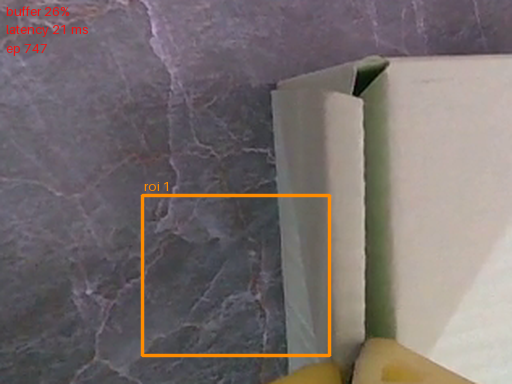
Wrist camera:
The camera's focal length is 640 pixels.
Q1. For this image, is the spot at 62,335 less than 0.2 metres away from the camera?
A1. yes

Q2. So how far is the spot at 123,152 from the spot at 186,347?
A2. approximately 0.037 metres

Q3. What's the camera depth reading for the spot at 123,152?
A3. approximately 0.108 metres

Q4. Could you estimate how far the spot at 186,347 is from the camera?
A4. approximately 0.118 metres

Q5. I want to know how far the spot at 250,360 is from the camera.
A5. approximately 0.127 metres

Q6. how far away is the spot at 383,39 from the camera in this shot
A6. approximately 0.142 metres

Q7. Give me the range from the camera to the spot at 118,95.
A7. approximately 0.106 metres

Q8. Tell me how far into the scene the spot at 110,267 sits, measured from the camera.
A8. approximately 0.108 metres

